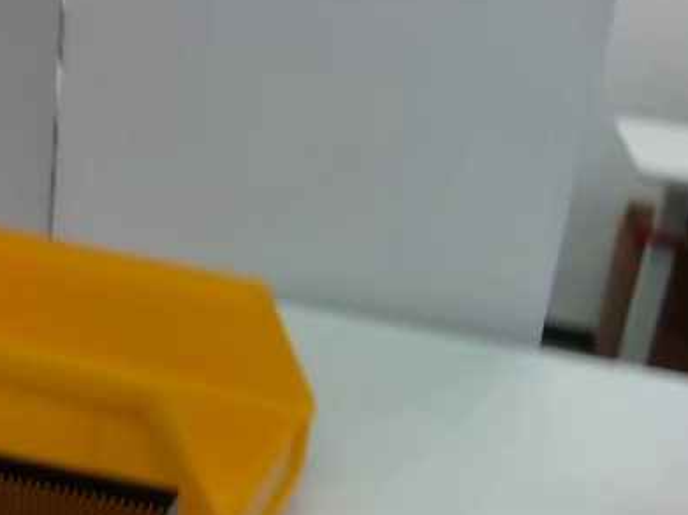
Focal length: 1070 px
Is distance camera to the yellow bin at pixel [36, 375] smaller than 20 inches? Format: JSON {"answer": true}
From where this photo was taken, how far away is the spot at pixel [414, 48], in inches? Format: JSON {"answer_in": 30.9}
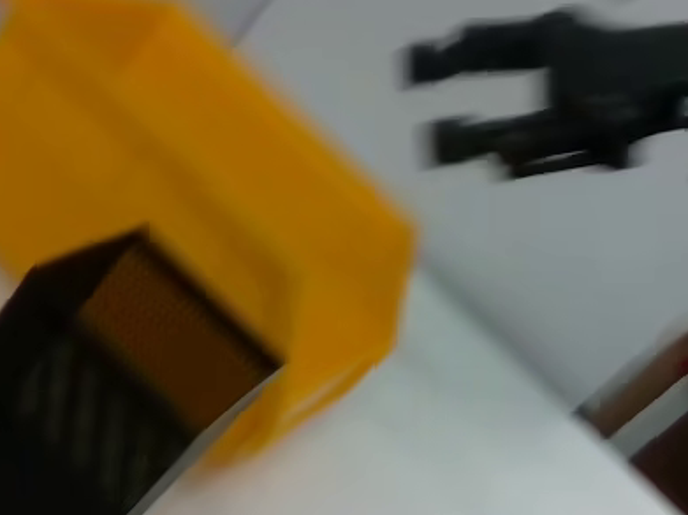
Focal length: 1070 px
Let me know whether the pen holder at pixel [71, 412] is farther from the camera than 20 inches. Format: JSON {"answer": false}
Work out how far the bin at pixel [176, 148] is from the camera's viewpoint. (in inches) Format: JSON {"answer_in": 16.9}
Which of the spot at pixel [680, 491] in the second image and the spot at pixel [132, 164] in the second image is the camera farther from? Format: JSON {"answer": "spot at pixel [680, 491] in the second image"}
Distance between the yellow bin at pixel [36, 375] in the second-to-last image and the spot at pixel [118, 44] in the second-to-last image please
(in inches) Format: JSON {"answer_in": 18.4}
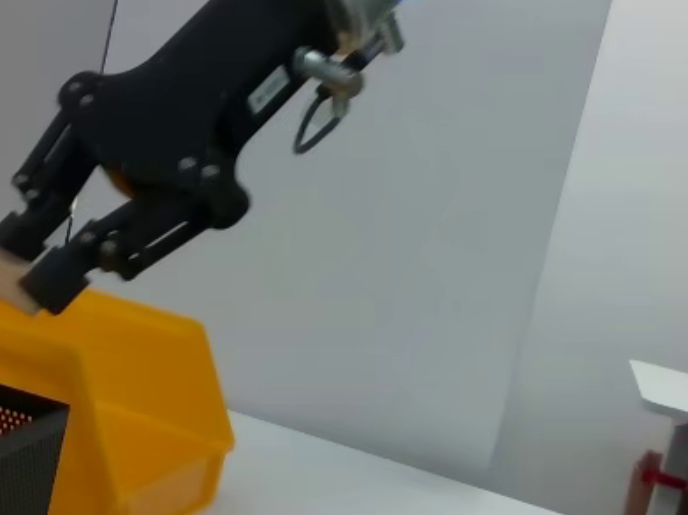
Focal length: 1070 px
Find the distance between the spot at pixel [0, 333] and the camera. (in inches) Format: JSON {"answer_in": 18.4}
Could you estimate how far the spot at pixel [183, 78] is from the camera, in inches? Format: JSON {"answer_in": 15.4}
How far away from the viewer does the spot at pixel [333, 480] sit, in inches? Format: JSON {"answer_in": 30.5}
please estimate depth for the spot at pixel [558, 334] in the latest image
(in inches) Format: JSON {"answer_in": 111.5}
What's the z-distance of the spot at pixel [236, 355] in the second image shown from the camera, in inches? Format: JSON {"answer_in": 14.7}
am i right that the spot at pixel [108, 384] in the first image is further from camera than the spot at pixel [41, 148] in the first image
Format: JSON {"answer": false}
